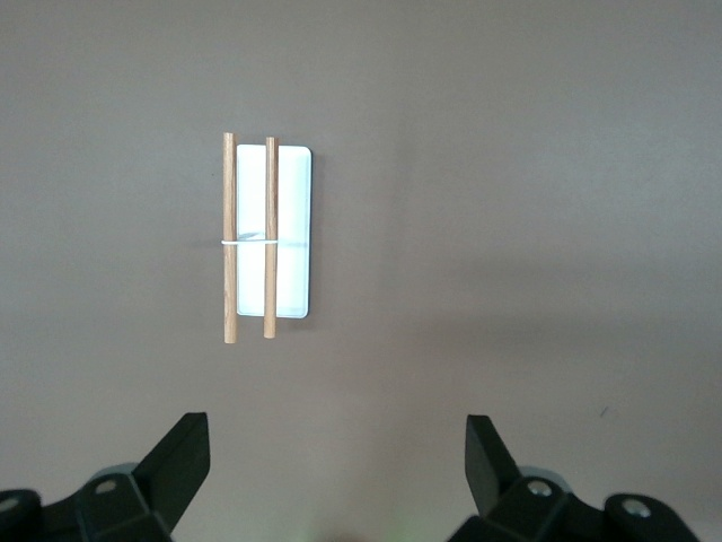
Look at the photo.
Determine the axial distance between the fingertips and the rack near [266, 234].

Only counting the approach direction, the rack near [266, 234] is forward of the fingertip plane by 0.368 m.

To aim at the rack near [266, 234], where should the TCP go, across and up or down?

The alignment correction needed for the rack near [266, 234] in the gripper frame is 0.107 m left and 0.080 m up.

